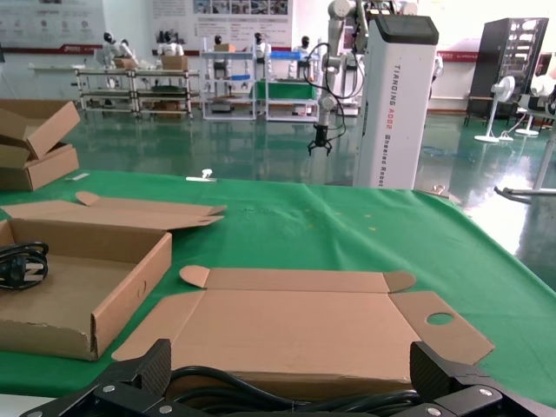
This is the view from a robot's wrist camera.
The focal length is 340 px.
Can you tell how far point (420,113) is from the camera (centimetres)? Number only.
146.9
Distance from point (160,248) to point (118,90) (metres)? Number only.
5.044
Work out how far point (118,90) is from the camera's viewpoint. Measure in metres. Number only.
4.681
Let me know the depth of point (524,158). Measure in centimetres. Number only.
342.8
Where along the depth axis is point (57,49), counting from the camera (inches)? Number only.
187.8
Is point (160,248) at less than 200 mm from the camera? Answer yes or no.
No
